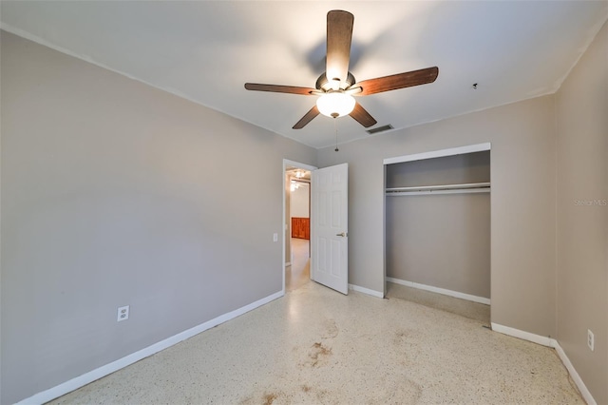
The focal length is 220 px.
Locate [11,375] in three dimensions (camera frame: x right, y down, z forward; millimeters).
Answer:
(-1910, 1128, 1424)

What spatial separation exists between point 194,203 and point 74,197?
894 mm

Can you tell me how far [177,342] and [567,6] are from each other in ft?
12.6

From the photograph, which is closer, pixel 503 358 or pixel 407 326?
pixel 503 358

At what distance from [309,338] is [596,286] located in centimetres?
222

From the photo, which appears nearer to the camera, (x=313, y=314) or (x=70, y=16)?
(x=70, y=16)

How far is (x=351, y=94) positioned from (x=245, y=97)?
122 cm

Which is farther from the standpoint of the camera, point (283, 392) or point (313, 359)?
point (313, 359)

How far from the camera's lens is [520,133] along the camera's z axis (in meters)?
2.27

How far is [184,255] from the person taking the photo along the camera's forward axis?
2.27 metres

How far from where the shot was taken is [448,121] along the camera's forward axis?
2.70 meters

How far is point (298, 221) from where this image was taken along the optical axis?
31.5 ft

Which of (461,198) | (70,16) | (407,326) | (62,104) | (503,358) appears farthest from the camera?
(461,198)

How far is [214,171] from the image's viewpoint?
253 centimetres

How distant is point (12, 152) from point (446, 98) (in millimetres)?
3586

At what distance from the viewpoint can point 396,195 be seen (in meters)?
3.88

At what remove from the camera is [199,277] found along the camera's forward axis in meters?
2.38

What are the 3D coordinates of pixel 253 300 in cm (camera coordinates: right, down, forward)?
(-68, 131, 290)

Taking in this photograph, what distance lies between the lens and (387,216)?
4.01 meters

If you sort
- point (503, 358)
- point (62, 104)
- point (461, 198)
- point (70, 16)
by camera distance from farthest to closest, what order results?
point (461, 198), point (503, 358), point (62, 104), point (70, 16)

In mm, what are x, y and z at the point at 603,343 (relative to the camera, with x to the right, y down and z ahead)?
(1863, 877, 1354)

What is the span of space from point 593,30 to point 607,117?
1.88 feet

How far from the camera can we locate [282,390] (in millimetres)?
1607
